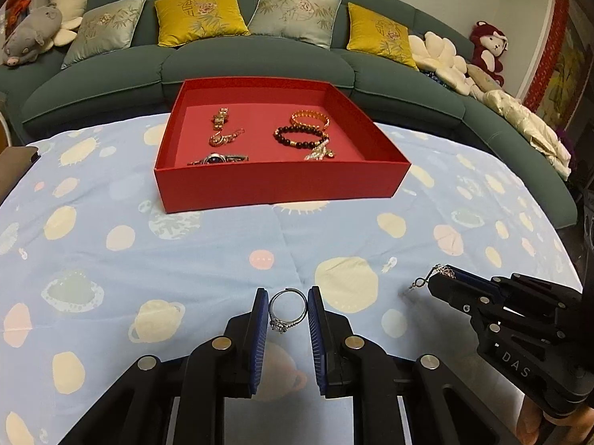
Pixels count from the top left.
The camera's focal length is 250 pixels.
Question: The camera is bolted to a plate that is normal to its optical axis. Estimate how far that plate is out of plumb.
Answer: roughly 48°

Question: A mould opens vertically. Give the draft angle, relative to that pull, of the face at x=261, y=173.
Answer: roughly 2°

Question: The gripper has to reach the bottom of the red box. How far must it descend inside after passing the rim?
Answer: roughly 4.7 centimetres

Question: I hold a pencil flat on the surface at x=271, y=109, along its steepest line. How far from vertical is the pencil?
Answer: roughly 86°

